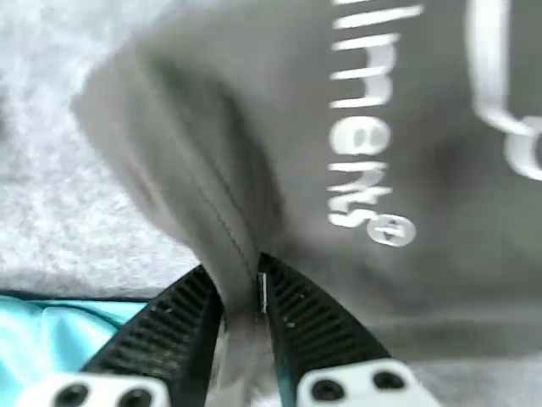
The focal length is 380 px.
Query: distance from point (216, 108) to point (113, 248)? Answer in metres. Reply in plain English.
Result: The distance is about 0.071 m.
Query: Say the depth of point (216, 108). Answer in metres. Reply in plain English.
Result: Approximately 0.130 m.
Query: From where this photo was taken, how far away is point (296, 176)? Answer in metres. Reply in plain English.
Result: It's 0.135 m away.
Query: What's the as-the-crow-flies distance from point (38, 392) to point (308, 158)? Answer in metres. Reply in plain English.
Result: Somewhere around 0.097 m.
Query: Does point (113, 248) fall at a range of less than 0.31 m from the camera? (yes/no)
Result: yes
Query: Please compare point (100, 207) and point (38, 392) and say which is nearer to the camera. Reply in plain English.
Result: Point (38, 392), I think.
